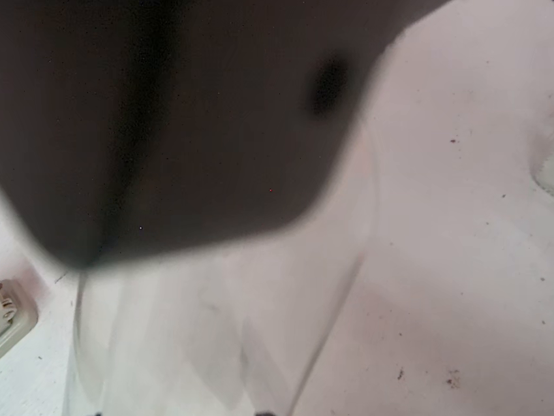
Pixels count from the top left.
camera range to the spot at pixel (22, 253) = 0.247 m
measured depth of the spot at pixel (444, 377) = 0.240 m
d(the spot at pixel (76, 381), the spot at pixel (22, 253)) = 0.081 m
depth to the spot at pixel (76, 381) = 0.223 m
